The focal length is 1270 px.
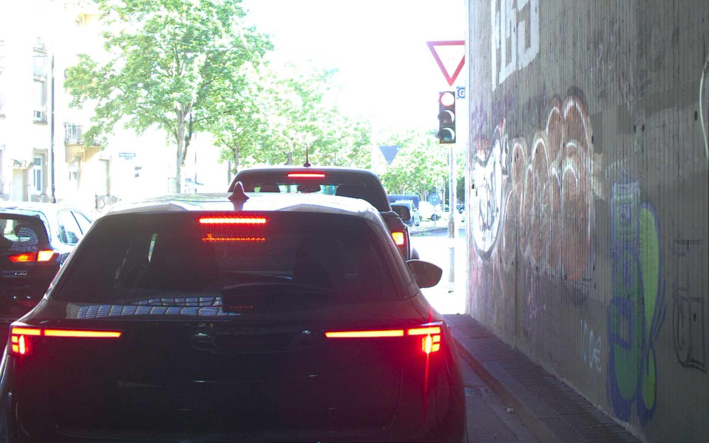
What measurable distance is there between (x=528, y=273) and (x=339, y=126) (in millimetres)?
67487

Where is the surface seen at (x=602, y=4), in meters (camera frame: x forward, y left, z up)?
(8.66, -1.71, 1.45)

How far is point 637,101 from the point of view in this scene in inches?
304

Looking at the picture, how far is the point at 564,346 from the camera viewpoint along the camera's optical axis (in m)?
10.1

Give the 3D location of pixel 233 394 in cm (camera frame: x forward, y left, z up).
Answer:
(436, 41, -61)

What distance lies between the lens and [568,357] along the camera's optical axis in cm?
987

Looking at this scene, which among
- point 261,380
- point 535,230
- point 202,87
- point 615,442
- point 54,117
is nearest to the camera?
point 261,380

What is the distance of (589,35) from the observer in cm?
903

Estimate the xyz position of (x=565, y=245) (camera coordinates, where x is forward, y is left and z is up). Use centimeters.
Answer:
(1006, -169, -23)

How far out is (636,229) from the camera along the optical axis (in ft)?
25.5

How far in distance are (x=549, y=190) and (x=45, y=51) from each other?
51041mm

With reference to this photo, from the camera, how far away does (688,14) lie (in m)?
6.62

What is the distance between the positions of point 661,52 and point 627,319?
5.69ft

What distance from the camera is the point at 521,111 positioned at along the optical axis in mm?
12230

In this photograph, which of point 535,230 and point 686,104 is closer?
point 686,104

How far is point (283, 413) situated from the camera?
14.0 ft

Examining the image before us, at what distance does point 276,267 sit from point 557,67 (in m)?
6.00

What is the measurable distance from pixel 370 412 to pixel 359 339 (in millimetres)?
280

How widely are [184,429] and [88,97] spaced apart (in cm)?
5256

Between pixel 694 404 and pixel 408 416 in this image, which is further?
pixel 694 404

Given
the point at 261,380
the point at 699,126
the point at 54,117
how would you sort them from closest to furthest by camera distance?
1. the point at 261,380
2. the point at 699,126
3. the point at 54,117

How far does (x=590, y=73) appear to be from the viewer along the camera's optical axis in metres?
9.04

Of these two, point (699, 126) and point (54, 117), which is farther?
point (54, 117)
